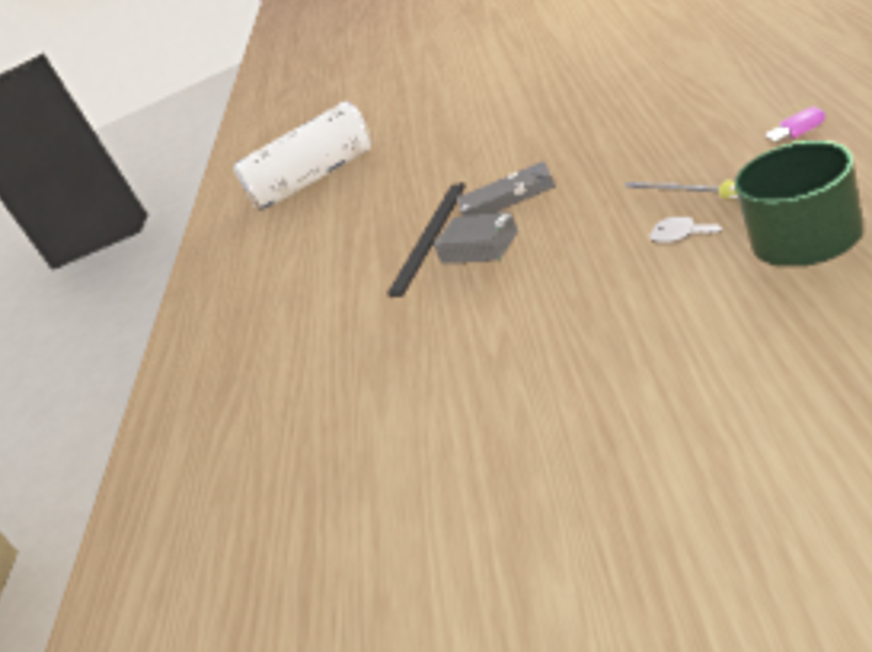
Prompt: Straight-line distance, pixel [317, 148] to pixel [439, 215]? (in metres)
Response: 0.204 meters

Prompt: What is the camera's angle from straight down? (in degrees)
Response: 58 deg

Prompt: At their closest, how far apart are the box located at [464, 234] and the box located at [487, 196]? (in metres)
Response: 0.016 meters

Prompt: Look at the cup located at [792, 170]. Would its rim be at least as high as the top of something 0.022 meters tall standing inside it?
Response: Yep

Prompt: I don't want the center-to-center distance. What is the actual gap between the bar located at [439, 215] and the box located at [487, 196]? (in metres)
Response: 0.010 meters

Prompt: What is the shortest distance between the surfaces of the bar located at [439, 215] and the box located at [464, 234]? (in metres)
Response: 0.020 meters

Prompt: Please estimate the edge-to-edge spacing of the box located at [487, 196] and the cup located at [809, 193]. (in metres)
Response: 0.184 meters

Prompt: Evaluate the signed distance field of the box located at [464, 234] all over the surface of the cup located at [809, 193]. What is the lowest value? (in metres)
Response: 0.174 meters

